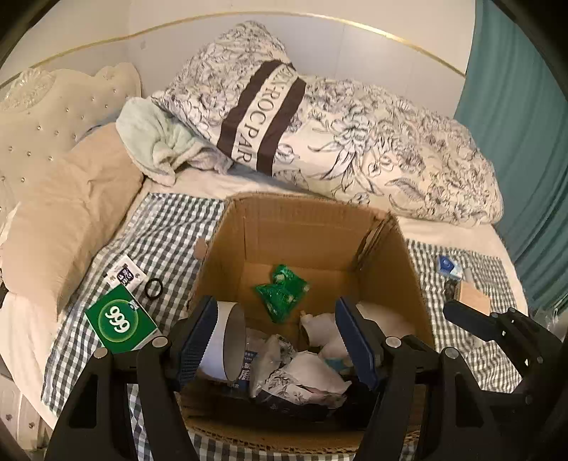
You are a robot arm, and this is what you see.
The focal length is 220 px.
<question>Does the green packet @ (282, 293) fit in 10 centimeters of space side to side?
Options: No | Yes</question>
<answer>Yes</answer>
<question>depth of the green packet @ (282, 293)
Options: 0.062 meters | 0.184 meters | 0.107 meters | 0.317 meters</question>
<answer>0.317 meters</answer>
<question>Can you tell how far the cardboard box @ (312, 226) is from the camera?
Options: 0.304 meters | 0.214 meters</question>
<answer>0.304 meters</answer>
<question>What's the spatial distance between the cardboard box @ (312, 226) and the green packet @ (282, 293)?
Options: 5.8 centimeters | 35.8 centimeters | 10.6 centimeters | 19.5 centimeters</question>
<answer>10.6 centimeters</answer>
